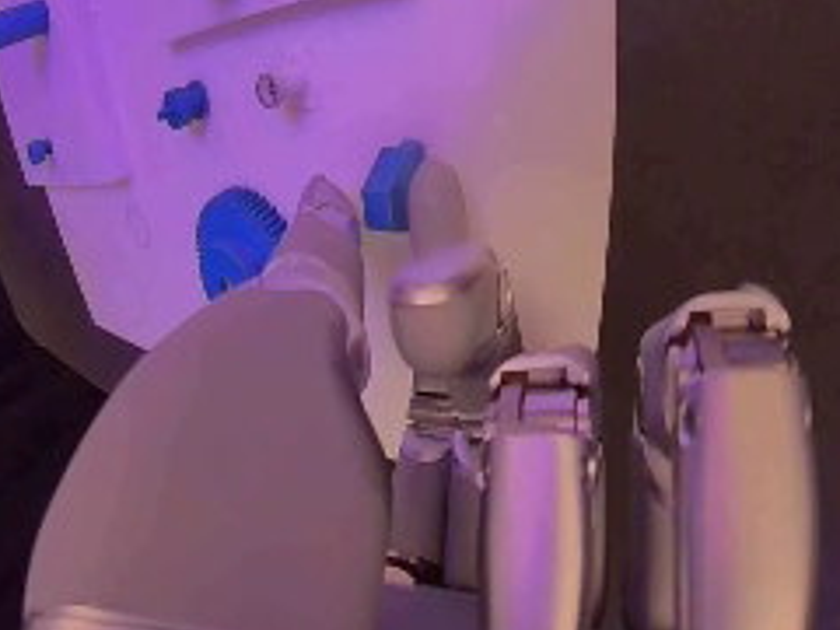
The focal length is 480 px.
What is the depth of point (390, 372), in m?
0.203
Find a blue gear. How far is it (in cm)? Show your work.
Position in the image: (239, 232)
Edge pixels: (206, 295), (256, 194)
Span in the image = √((256 − 206)² + (295 − 194)²) = 113 px
Actual span ≈ 4.7 cm
Distance from the camera = focal length × actual span ÷ span in the image = 480 × 4.7 ÷ 113 = 20.0 cm
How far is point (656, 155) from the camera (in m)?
0.115
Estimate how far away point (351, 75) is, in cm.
15.4
